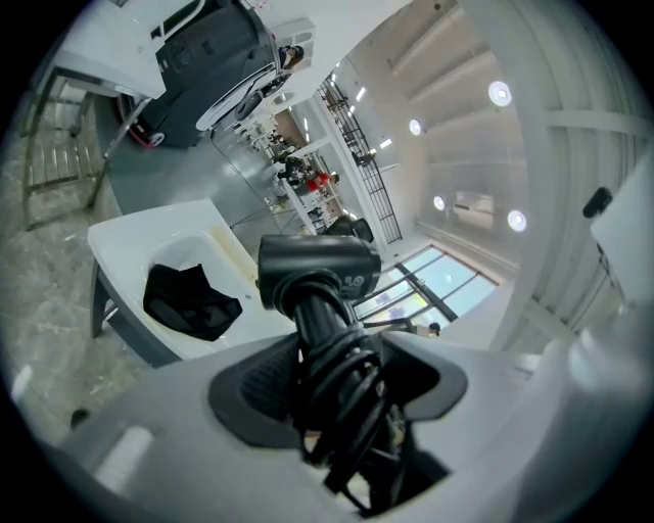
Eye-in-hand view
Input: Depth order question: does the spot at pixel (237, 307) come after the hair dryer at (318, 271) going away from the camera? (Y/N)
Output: Y
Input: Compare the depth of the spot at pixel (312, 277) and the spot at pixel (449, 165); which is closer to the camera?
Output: The spot at pixel (312, 277)
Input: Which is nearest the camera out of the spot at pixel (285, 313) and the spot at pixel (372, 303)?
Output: The spot at pixel (285, 313)
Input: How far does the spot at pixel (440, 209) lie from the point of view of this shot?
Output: 5.28 m
